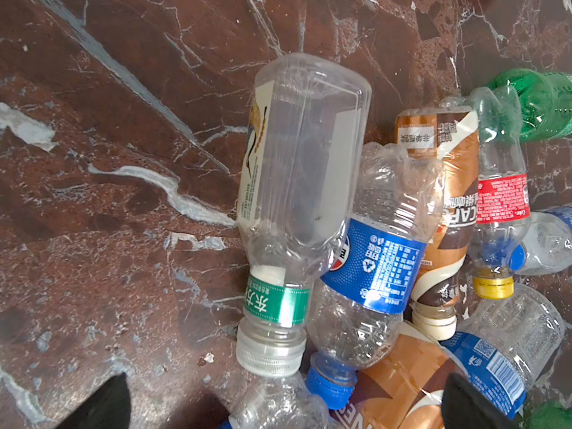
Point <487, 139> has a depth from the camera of 25.9 cm.
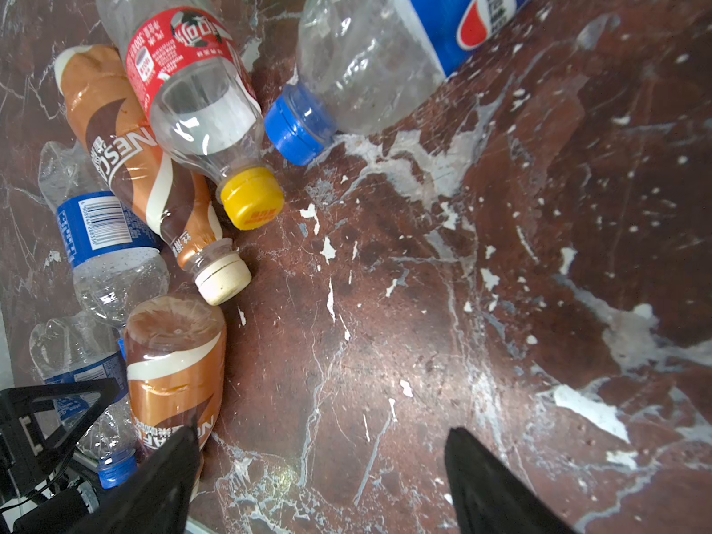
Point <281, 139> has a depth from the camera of 13.7 cm.
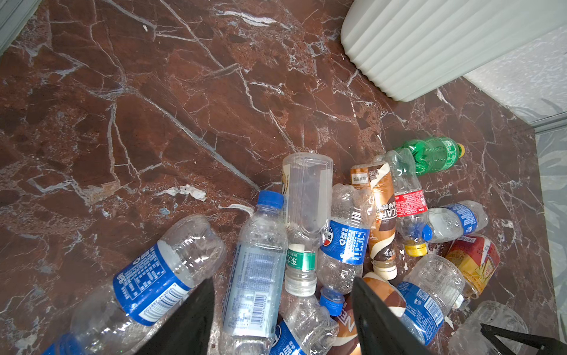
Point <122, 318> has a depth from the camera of 16.4 cm.
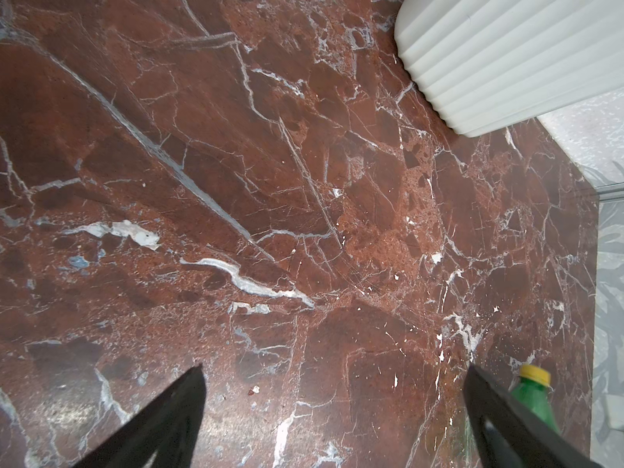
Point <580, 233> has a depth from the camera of 56.4 cm.
